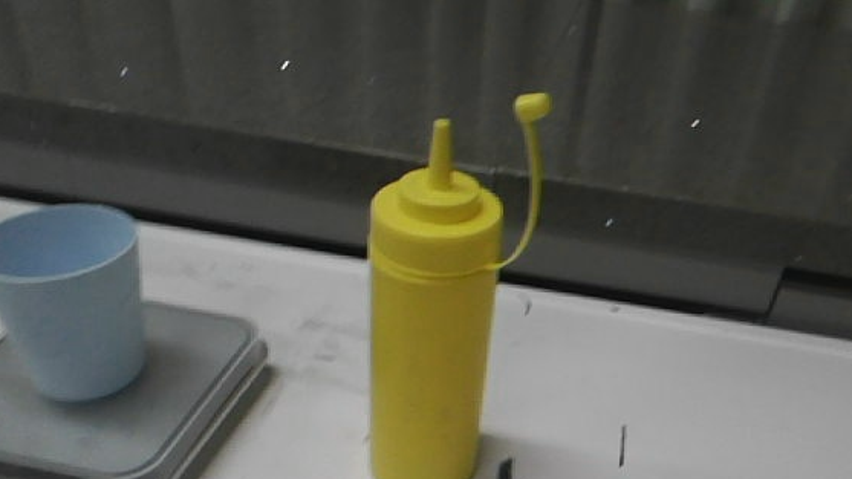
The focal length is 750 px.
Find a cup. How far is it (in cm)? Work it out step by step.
Pixel: (66, 259)
Opposite edges: (60, 205), (75, 400)
Size in pixels = √((75 - 60)² + (400 - 205)²) = 196 px
True size ≈ 10.4 cm
Distance from the camera = focal length × true size / size in pixels = 750 × 10.4 / 196 = 39.8 cm
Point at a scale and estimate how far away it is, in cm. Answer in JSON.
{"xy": [87, 473], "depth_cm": 37.1}
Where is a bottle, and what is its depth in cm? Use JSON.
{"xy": [433, 239], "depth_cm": 32.5}
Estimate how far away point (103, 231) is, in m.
0.410
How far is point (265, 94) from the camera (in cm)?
64.9
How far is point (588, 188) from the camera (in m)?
0.555
